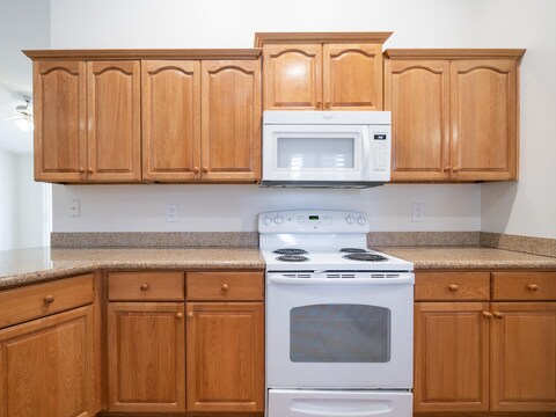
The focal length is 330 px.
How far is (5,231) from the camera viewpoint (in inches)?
227

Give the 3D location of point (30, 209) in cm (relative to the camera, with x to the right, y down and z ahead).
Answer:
(-495, 1, 617)

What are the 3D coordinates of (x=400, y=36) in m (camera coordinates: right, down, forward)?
(0.83, -1.19, 2.37)

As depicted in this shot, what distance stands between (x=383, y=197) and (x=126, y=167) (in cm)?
170

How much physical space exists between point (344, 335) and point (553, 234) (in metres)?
1.26

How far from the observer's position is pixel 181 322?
1612 millimetres

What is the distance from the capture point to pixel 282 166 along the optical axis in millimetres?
1903

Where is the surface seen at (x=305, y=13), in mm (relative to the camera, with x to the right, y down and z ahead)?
(179, -1350, 2305)

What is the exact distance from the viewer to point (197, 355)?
1.62 m

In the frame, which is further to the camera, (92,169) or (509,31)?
(509,31)

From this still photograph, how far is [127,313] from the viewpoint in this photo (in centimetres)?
160

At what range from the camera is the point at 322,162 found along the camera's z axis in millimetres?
1922

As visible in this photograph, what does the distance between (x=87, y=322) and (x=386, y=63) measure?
2.18 metres

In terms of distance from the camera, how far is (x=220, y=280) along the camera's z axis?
5.35ft

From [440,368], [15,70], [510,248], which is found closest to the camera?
[440,368]

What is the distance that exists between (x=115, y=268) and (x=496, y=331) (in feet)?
6.34

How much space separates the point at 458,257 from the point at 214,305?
1.31m

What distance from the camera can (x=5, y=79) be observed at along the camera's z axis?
3.28 meters

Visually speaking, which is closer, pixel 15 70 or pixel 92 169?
pixel 92 169

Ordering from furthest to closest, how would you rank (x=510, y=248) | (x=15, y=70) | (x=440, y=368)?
(x=15, y=70)
(x=510, y=248)
(x=440, y=368)

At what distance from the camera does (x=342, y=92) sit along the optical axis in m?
1.97

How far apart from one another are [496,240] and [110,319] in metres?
2.36

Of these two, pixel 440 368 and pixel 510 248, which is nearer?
pixel 440 368
